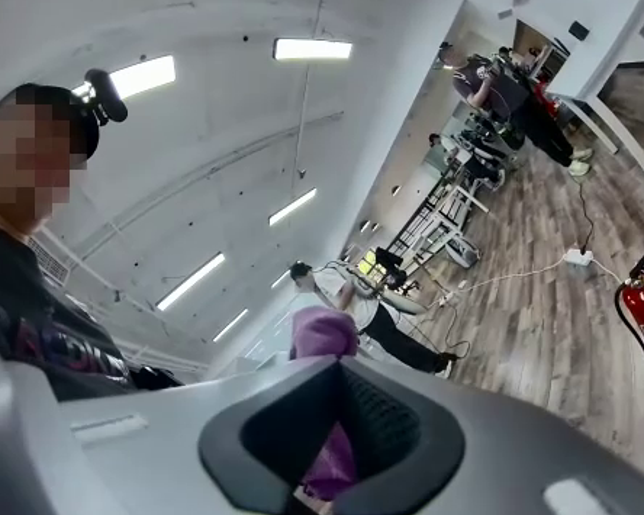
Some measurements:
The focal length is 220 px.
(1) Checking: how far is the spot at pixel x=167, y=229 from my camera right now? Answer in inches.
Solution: 115.8 in
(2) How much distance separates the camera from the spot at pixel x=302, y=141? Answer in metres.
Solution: 3.692 m
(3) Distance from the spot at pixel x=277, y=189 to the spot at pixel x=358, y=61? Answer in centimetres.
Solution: 286.2 cm
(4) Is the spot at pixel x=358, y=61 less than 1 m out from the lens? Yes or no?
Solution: no
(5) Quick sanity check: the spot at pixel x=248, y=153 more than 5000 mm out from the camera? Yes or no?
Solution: no
